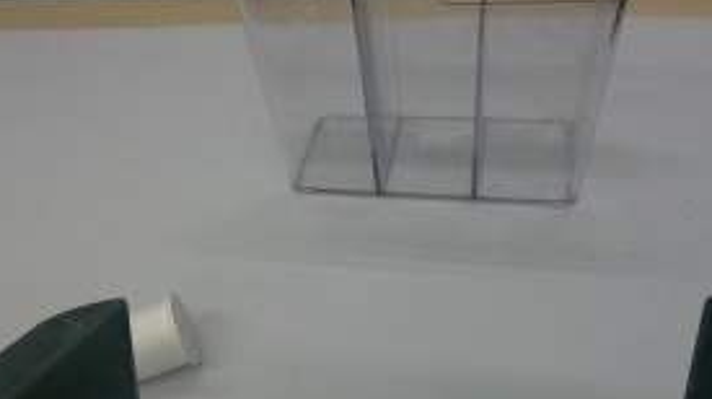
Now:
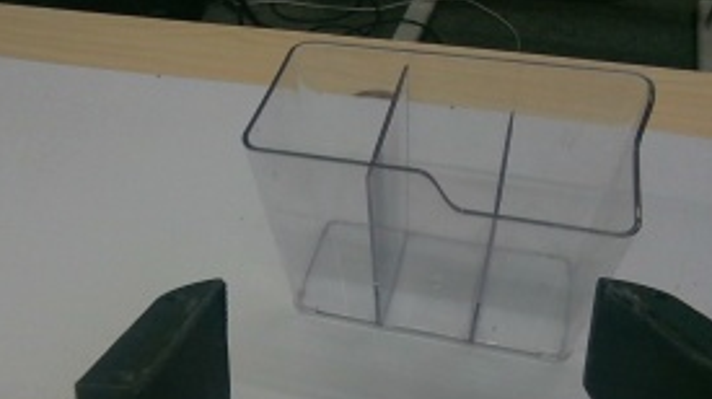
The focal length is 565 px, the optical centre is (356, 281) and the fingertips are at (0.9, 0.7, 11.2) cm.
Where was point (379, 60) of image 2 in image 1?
out of view
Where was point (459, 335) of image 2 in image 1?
[461, 193]
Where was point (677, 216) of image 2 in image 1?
[667, 81]
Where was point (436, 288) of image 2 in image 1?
[434, 158]
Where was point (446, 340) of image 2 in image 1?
[449, 200]
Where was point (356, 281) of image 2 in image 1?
[353, 161]
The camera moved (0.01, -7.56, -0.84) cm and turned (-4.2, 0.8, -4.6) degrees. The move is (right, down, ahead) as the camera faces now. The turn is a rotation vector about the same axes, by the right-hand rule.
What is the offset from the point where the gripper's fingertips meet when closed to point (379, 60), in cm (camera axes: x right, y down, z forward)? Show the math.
In image 1: out of view, so can't triangulate
Depth by eye ≈ 20.7 cm
Right of the camera = (x − centre x) × depth / focal length = (379 − 356) × 20.7 / 565 = 0.8 cm
Down from the camera = (y − centre y) × depth / focal length = (60 − 281) × 20.7 / 565 = -8.1 cm
From the fingertips = (right, down, depth) − fingertips = (0.8, -8.1, 20.7) − (0.9, 0.7, 11.2) = (-0.1, -8.8, 9.5) cm
Between the fingers? no
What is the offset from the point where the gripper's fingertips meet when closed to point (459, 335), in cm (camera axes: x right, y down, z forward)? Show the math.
In image 1: (461, 193)
Lens distortion: small
With the camera's turn undone = (461, 193) rotated by (4.2, -0.8, 4.6) degrees = (463, 159)
Parallax in y = 159 − 335 = -176 px
Pixels from centre = 159 − 281 = -122 px
Depth = (focal length × move down − pixels from centre × move ahead) / parallax = (565 × (-7.56) − (-122) × (-0.84)) / (-176) = (-4271.4 − 102.48) / (-176) = -4373.88 / (-176) = 24.9 cm
Right of the camera = (x − centre x) × depth / focal length = (459 − 356) × 24.9 / 565 = 4.5 cm
Down from the camera = (y − centre y) × depth / focal length = (335 − 281) × 24.9 / 565 = 2.4 cm
From the fingertips = (right, down, depth) − fingertips = (4.5, 2.4, 24.9) − (0.9, 0.7, 11.2) = (3.6, 1.7, 13.7) cm
Between the fingers? no
